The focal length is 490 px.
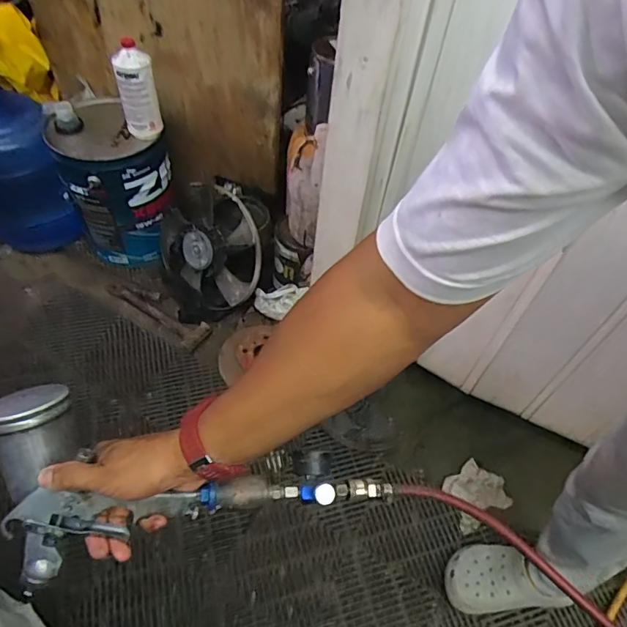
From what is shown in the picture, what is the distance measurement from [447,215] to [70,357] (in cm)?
116.5

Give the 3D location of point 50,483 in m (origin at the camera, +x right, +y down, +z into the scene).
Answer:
(-0.230, 0.149, 0.427)

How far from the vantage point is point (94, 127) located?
1.22 metres

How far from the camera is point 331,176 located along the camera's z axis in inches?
33.70

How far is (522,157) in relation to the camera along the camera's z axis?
0.23 m

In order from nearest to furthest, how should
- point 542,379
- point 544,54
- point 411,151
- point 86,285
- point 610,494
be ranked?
point 544,54, point 610,494, point 411,151, point 542,379, point 86,285

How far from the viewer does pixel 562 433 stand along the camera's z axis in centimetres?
115.7

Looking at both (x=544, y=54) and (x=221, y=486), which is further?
(x=221, y=486)

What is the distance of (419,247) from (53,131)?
117.5 cm

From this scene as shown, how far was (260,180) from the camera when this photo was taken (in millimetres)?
1346

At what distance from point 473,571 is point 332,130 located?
0.89 m

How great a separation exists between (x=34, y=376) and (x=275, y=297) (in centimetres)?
62.1

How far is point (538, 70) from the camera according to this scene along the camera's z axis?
211 mm

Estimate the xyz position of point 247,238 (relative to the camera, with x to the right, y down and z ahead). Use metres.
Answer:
(-0.165, -0.189, 1.224)

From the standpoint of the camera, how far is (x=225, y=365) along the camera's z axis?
122.8 centimetres

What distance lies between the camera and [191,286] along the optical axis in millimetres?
1395

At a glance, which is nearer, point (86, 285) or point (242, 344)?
point (242, 344)

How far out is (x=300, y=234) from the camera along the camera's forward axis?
3.994 ft

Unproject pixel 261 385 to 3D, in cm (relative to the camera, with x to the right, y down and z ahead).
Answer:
(-4.2, 5.8, 38.9)

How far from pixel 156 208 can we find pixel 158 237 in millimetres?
83

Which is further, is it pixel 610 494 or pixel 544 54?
pixel 610 494

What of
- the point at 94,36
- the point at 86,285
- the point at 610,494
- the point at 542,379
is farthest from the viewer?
the point at 86,285

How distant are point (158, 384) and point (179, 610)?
0.50 m
